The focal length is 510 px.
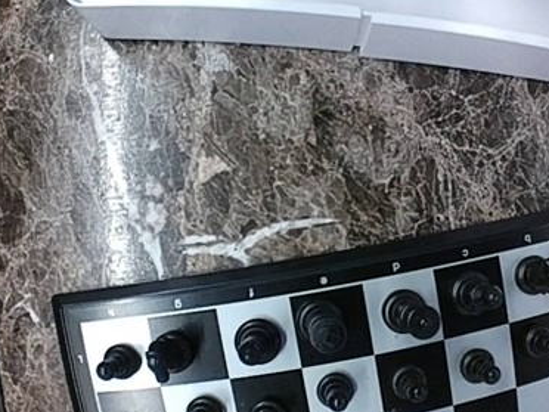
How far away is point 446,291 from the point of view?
20.9 cm

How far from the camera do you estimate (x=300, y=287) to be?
212mm

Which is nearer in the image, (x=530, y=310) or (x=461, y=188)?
(x=530, y=310)

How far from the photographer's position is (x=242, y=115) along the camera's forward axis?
236 mm

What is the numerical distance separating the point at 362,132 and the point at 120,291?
0.435 ft

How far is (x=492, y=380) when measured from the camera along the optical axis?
18.4 cm

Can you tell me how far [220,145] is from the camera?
0.773 feet

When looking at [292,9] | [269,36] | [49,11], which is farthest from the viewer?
[49,11]

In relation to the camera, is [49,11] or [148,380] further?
[49,11]

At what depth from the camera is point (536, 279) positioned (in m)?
0.194

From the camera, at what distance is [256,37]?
0.749ft

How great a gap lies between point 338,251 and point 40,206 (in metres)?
0.148

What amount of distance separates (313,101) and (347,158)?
0.104 feet

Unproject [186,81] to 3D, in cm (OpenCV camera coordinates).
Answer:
(-4.3, -6.0, 23.9)

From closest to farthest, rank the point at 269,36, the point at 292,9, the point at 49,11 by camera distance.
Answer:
the point at 292,9
the point at 269,36
the point at 49,11

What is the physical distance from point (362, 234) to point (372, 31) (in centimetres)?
9.1

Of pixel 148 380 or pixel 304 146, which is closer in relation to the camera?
pixel 148 380

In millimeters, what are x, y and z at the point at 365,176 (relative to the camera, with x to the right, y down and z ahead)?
(42, -14, 231)

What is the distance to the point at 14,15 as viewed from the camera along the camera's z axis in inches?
9.72

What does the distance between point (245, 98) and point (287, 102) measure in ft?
0.065

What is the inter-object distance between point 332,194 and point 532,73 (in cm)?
11.7

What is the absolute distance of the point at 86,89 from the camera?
241mm

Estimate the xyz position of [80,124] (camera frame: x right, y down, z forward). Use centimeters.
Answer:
(-9.8, -4.0, 24.0)
